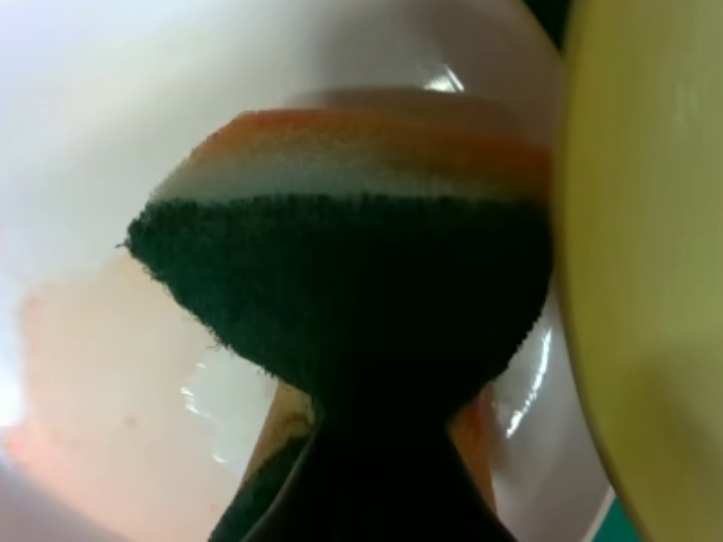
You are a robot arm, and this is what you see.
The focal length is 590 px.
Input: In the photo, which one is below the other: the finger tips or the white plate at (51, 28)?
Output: The finger tips.
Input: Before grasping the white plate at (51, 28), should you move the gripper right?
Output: Nope.
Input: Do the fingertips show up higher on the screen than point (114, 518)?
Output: Yep.
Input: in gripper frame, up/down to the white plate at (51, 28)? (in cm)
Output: Up by 5.6 centimeters.
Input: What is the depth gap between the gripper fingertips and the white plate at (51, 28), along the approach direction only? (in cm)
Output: 5.2 centimeters.
